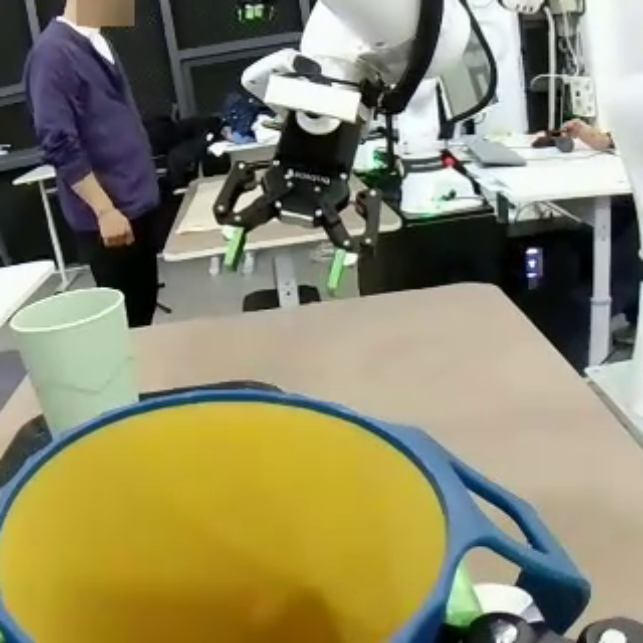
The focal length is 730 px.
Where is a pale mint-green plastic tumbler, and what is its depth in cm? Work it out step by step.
Location: (71, 336)
Opposite edges: (28, 375), (130, 336)
Apparent size = √((130 − 28)² + (375 − 336)²) = 109 px
Actual size ≈ 8.0 cm
Depth = focal length × actual size / apparent size = 730 × 8.0 / 109 = 53.6 cm
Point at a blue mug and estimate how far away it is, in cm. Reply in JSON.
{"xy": [222, 567], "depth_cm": 14.1}
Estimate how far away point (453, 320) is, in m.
0.810
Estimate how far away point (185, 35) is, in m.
4.351
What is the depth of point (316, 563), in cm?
13.5
